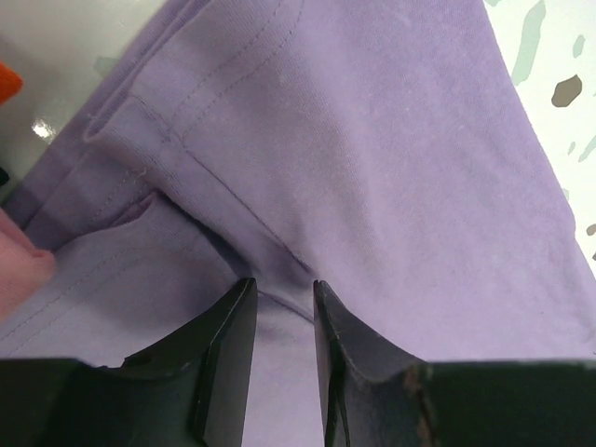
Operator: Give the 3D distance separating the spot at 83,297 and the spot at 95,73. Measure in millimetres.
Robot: 75 mm
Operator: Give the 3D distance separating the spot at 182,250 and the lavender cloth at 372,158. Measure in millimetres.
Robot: 81 mm
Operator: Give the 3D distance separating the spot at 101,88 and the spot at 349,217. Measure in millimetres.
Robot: 98 mm
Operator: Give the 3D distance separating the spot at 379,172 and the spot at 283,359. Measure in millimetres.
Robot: 102 mm
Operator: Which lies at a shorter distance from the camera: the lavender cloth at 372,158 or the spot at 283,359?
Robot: the lavender cloth at 372,158
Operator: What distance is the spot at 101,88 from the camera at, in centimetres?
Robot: 10.3 cm
